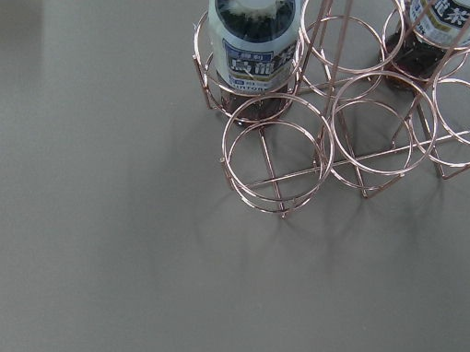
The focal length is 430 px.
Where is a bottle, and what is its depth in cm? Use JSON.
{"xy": [252, 31], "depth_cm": 27.1}
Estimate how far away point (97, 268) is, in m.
0.418
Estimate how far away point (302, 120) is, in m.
0.456
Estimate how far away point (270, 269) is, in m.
0.431
